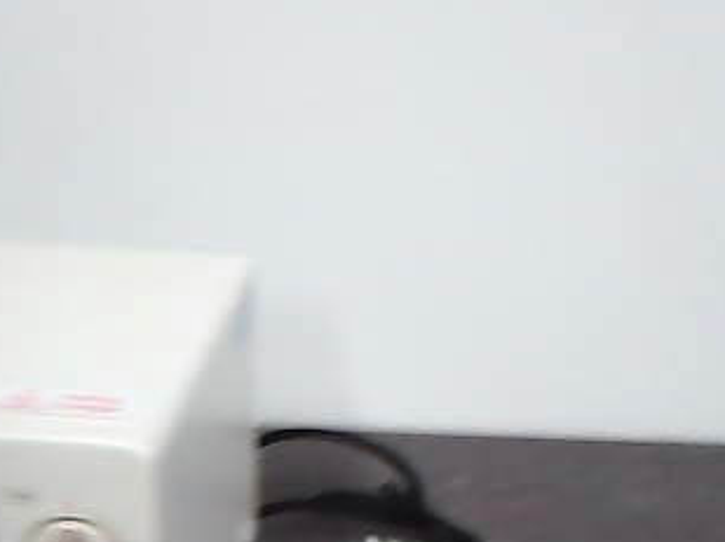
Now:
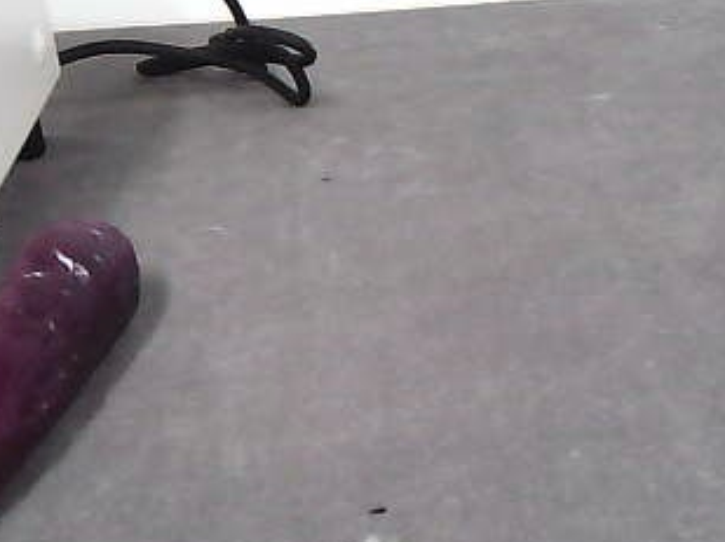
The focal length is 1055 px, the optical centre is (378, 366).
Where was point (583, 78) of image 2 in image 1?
out of view
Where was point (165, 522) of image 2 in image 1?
out of view
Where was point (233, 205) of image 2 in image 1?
out of view
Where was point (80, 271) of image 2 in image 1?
out of view
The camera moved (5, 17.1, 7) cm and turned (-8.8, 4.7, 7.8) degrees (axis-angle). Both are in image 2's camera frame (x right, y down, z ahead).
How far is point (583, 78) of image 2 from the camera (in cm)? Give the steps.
In image 1: out of view, so can't triangulate
Estimated depth ≈ 63.0 cm
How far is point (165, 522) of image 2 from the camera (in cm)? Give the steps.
In image 1: out of view, so can't triangulate
Estimated depth ≈ 31.5 cm
